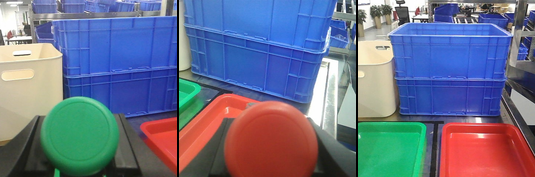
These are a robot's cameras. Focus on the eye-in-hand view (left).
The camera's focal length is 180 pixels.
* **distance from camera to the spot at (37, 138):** 9.1 centimetres.
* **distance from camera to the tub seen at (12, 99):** 47.0 centimetres.
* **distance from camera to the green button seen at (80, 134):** 7.9 centimetres.
